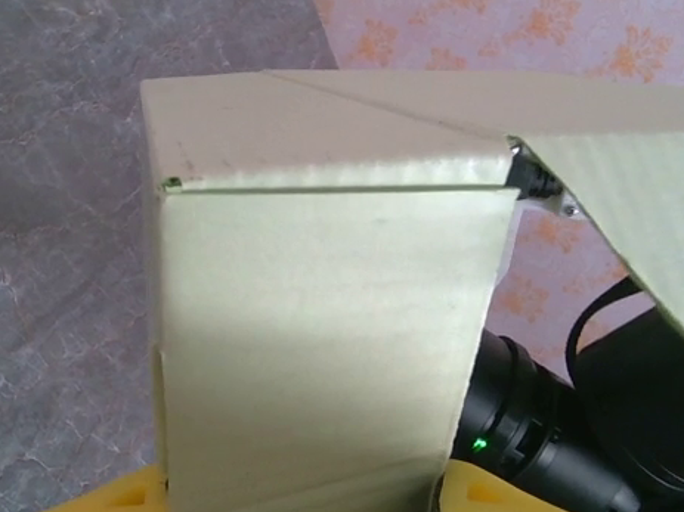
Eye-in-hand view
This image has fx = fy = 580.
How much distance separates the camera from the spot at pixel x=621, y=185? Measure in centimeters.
The camera is 6.8 cm from the spot at pixel x=621, y=185.

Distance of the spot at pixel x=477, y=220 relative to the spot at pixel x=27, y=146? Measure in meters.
It comes to 0.314 m.

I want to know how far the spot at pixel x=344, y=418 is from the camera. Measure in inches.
Roughly 2.7 in.

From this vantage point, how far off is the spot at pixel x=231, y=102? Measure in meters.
Around 0.083 m.

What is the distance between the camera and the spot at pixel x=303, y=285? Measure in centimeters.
6.1 cm from the camera.

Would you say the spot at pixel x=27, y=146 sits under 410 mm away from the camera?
Yes

